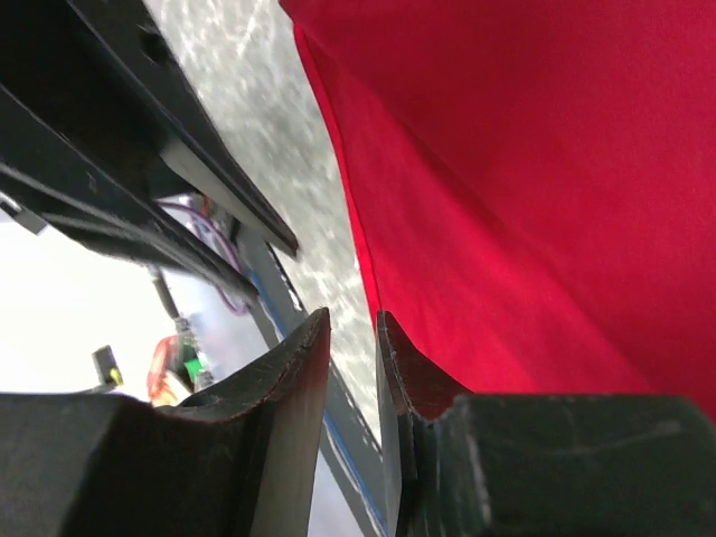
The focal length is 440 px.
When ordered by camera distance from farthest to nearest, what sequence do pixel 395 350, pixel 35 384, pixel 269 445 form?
pixel 35 384 → pixel 395 350 → pixel 269 445

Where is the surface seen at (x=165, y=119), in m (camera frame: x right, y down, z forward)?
(-0.064, -0.047, 0.139)

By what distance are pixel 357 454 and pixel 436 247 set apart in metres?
0.23

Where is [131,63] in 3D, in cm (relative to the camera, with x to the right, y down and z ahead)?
(-7.0, -6.1, 13.0)

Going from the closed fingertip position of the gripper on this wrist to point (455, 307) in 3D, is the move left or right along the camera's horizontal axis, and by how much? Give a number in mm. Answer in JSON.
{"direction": "right", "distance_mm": 49}

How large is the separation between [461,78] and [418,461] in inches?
6.41

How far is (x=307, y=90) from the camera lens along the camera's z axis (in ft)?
0.91

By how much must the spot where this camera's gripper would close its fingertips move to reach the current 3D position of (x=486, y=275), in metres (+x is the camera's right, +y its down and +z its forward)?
(0.058, -0.014, 0.046)

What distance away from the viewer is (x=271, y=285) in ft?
1.39

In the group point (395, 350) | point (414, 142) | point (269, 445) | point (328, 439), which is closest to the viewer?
point (269, 445)

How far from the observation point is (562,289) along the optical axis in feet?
0.55

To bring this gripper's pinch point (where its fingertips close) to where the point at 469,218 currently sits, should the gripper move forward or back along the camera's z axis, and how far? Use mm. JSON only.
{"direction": "forward", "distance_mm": 45}

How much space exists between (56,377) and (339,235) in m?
2.59

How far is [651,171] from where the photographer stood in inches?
5.15

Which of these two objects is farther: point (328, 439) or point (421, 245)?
point (328, 439)

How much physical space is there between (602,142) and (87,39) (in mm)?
161

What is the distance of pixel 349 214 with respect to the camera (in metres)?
0.27

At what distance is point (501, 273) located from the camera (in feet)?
0.62

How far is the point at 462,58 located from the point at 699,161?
3.64 inches

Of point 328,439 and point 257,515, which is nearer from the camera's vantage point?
point 257,515

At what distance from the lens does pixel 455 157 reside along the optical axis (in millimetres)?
190

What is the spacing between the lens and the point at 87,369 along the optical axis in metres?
2.32

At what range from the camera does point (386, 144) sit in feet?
0.74

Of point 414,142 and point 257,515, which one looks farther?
point 414,142

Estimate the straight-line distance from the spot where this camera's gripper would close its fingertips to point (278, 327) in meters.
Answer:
0.30

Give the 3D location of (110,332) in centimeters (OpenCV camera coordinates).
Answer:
(-140.1, 36.5, 238.6)

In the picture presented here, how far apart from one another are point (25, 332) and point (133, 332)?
492 millimetres
